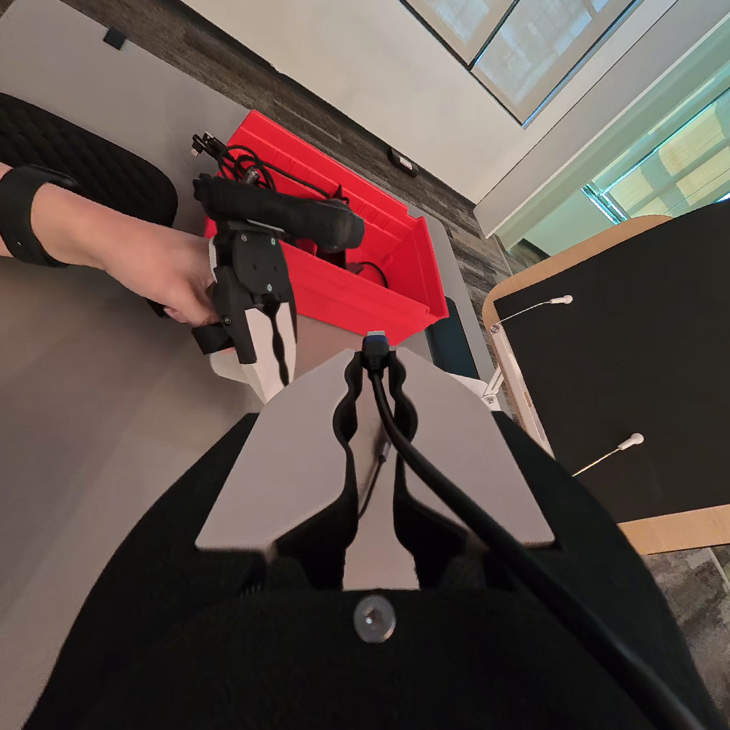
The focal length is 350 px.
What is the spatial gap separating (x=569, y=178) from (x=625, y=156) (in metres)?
0.868

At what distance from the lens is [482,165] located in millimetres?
3170

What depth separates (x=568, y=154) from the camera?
111.15 inches

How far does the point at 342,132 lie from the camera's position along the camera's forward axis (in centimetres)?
261.8

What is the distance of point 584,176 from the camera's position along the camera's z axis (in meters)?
3.021

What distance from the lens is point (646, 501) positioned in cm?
31.6

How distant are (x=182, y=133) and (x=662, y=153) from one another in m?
4.667

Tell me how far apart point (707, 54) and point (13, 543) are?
4107 mm

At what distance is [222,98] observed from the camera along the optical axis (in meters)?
0.596

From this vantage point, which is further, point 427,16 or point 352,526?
point 427,16

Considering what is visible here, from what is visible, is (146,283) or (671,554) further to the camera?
(671,554)

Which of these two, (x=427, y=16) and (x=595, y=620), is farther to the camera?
(x=427, y=16)

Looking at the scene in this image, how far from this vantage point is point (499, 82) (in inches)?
105.90

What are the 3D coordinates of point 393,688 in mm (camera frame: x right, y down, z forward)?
(4, 40, 43)

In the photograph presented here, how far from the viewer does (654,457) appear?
32.3 cm

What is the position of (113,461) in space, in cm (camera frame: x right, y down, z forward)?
(-19.0, 7.4, 27.7)

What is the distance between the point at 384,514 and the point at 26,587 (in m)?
0.283

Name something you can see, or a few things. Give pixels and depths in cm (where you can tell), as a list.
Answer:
- black board [642, 362]: 35.5 cm
- black cord [414, 453]
- red bin [369, 271]
- usb-c cable [374, 347]
